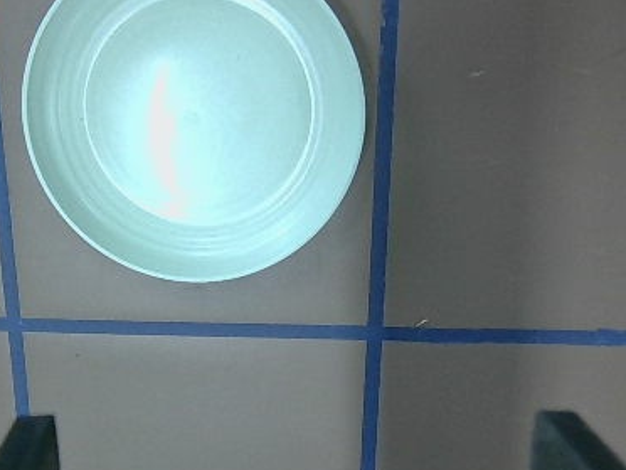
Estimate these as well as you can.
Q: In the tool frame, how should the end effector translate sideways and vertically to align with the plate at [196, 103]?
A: left 4.4 centimeters / up 5.2 centimeters
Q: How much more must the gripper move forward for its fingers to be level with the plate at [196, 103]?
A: approximately 32.5 centimeters
